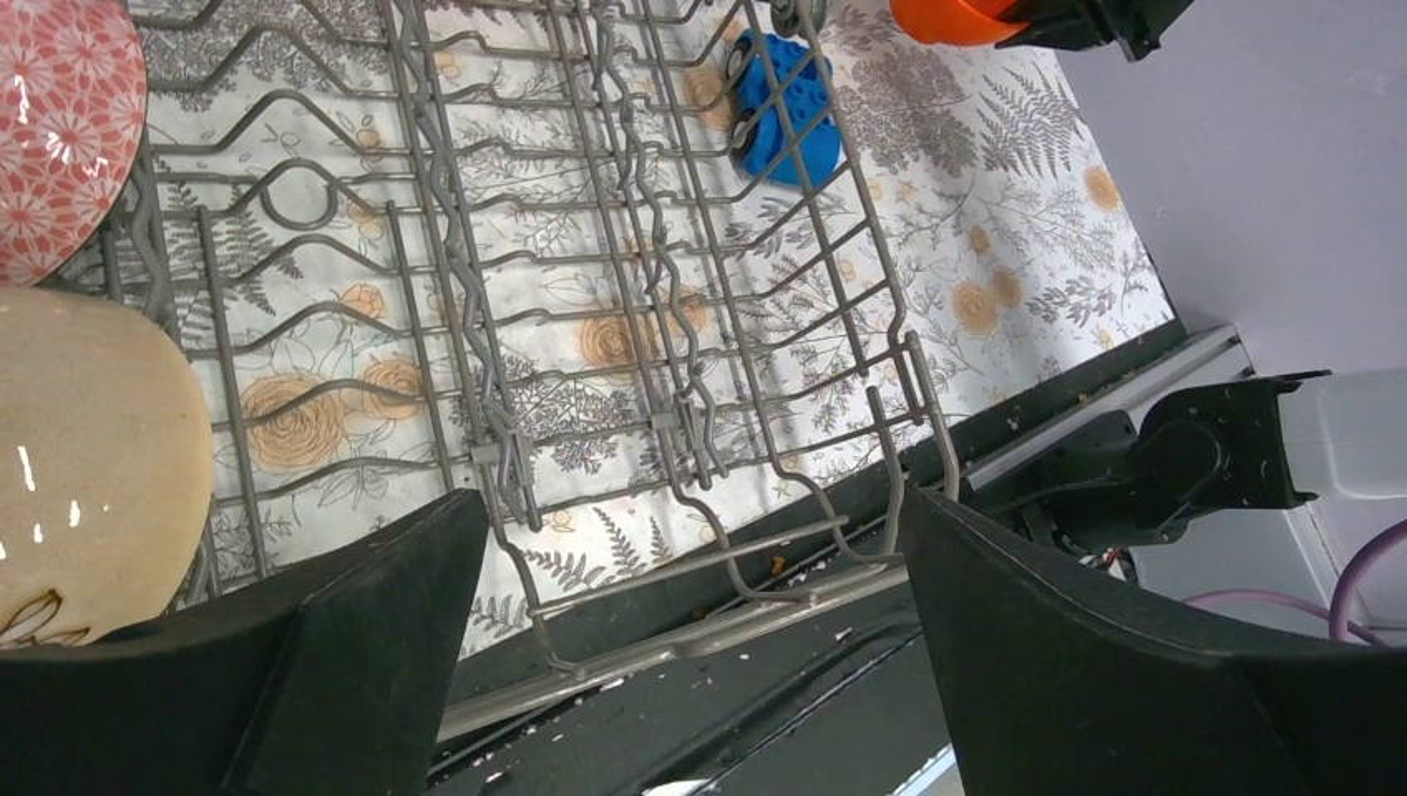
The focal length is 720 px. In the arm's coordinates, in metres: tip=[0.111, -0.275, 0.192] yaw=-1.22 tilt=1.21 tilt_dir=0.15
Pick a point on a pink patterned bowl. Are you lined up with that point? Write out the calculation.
Pink patterned bowl: pixel (70, 48)
Where the gripper would land if lowered vertically: (521, 548)
Error right in the picture ≈ -0.151 m
Error up in the picture ≈ 0.129 m
Picture right, in the arm's axes = (cos(yaw), sin(yaw)) = (cos(-1.22), sin(-1.22)) = (0.344, -0.939)
Picture up, in the arm's axes = (-sin(yaw), cos(yaw)) = (0.939, 0.344)
Move = error right * picture right + error up * picture up = -0.151 * (0.344, -0.939) + 0.129 * (0.939, 0.344) = (0.069, 0.186) m
Goal = tip + move = (0.111, -0.275) + (0.069, 0.186) = (0.180, -0.089) m
Length of the move = sqrt(0.069^2 + 0.186^2) = 0.198 m
Lined up (within 0.02 m)? 0.198 >= 0.02, so no
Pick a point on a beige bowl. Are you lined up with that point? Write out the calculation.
Beige bowl: pixel (105, 418)
Where the gripper would land if lowered vertically: (521, 548)
Error right in the picture ≈ -0.123 m
Error up in the picture ≈ 0.024 m
Picture right, in the arm's axes = (cos(yaw), sin(yaw)) = (cos(-1.22), sin(-1.22)) = (0.344, -0.939)
Picture up, in the arm's axes = (-sin(yaw), cos(yaw)) = (0.939, 0.344)
Move = error right * picture right + error up * picture up = -0.123 * (0.344, -0.939) + 0.024 * (0.939, 0.344) = (-0.020, 0.124) m
Goal = tip + move = (0.111, -0.275) + (-0.020, 0.124) = (0.091, -0.151) m
Length of the move = sqrt((-0.020)^2 + 0.124^2) = 0.126 m
Lined up (within 0.02 m)? 0.126 >= 0.02, so no
